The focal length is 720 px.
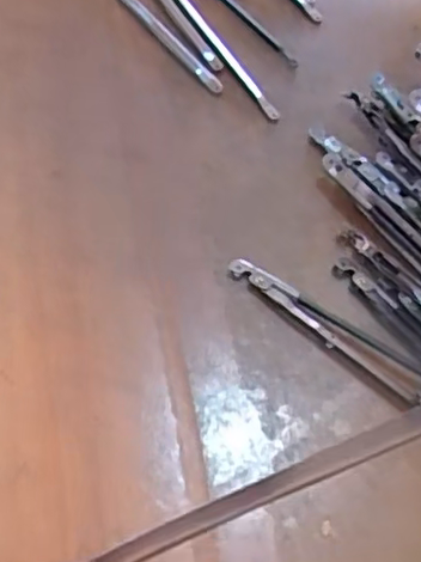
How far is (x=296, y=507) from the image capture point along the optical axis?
0.234 m

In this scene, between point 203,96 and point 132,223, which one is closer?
point 132,223

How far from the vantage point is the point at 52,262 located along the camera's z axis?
10.61 inches

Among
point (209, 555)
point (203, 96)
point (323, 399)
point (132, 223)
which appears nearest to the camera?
point (209, 555)

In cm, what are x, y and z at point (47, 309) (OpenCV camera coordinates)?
(-5.8, 0.9, 26.1)

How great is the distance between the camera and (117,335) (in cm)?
26.0

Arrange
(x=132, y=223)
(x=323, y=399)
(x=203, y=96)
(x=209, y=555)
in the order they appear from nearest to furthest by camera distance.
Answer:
1. (x=209, y=555)
2. (x=323, y=399)
3. (x=132, y=223)
4. (x=203, y=96)

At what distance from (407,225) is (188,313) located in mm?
90

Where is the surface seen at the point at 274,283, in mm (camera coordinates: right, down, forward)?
(23, 1, 263)

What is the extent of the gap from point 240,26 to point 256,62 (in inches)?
1.01

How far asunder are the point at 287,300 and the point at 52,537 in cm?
10.7

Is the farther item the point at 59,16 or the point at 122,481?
the point at 59,16

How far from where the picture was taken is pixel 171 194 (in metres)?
0.287

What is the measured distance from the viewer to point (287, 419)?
0.814 feet

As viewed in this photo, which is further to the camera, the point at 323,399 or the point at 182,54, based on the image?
the point at 182,54

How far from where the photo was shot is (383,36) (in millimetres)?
328

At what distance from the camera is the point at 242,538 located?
22.9 centimetres

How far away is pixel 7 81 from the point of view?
1.024 ft

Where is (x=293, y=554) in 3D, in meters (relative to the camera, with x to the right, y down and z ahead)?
(0.025, 0.081, 0.228)

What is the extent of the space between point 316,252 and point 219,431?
0.078 metres

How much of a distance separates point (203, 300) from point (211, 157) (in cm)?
6.6

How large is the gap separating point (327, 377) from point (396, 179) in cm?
8.4

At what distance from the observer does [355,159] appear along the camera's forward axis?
0.940ft
